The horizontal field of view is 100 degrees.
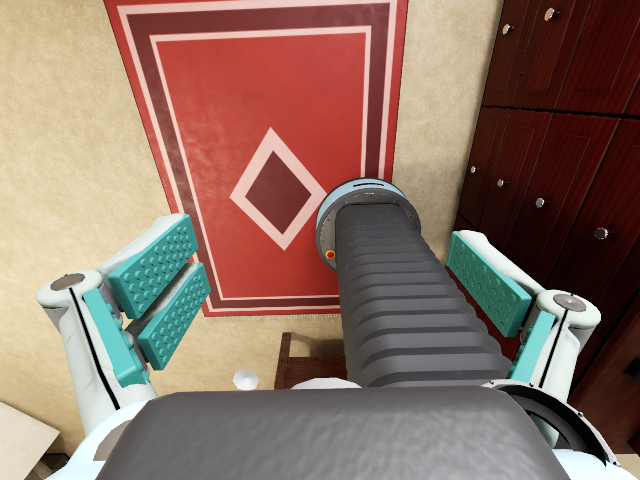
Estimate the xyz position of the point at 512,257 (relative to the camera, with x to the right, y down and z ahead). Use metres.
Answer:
(0.717, 0.065, 1.009)

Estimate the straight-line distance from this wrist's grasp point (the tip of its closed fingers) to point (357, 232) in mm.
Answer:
832

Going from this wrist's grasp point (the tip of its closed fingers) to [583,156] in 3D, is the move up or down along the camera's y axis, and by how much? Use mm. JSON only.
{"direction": "up", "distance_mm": 228}

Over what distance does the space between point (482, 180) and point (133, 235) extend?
1.84 metres

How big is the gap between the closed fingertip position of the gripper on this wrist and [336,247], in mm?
1089

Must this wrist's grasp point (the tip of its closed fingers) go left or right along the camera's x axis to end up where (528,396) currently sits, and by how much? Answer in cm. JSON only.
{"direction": "right", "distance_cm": 3.2}

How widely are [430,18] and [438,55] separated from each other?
13.7 centimetres

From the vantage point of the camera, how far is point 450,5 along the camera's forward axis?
1.07 m

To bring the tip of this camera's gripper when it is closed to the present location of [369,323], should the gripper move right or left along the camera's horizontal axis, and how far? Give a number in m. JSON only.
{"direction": "right", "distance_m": 0.107}

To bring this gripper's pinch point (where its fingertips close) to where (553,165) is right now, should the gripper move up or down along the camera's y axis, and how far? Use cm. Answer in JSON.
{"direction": "up", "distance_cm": 22.9}

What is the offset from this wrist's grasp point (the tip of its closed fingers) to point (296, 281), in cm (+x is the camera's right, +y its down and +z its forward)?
(-15.1, 25.7, 158.0)

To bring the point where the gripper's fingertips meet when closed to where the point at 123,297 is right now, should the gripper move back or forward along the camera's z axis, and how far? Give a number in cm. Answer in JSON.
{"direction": "back", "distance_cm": 4.8}

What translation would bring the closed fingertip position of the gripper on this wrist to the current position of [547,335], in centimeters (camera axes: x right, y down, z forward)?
(5.9, 2.0, -6.0)

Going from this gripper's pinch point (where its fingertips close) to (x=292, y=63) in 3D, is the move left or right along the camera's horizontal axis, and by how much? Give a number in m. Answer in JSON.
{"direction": "left", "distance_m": 0.120}

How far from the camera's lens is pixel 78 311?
6.8 centimetres

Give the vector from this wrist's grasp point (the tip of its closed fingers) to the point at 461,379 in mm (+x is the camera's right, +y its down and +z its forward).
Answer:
(237, 230, 324)

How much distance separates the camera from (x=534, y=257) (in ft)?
2.95

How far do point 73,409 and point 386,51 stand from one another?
3.58 m

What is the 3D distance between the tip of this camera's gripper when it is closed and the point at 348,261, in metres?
0.74

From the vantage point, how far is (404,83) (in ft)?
3.94
